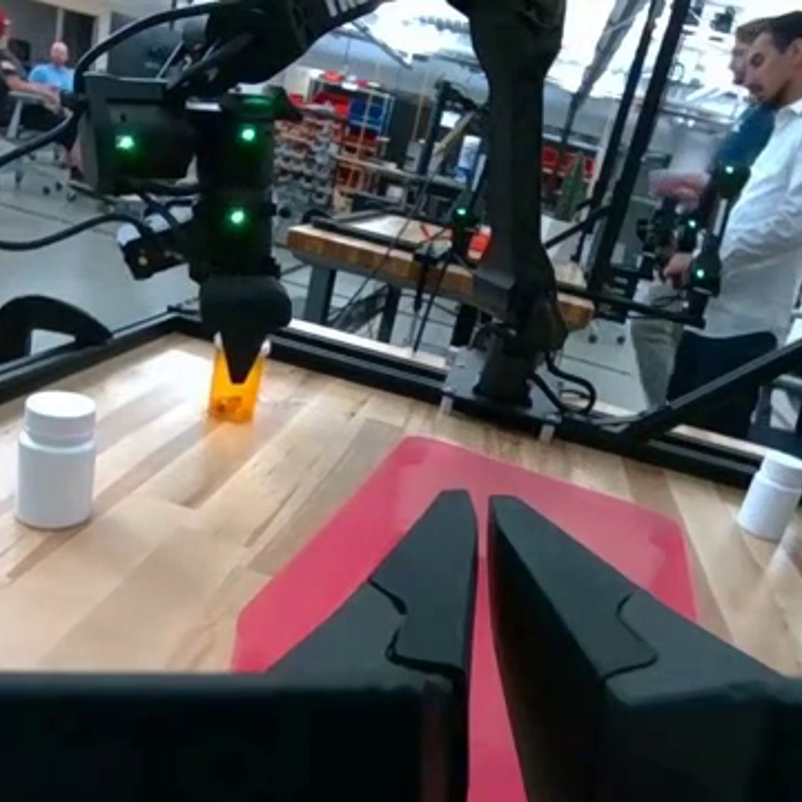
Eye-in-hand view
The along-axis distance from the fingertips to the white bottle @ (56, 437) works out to 0.265 m.
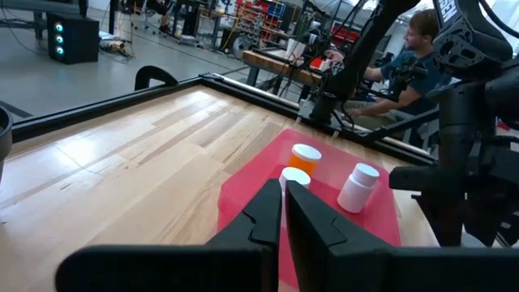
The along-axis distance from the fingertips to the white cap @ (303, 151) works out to 0.273 m.
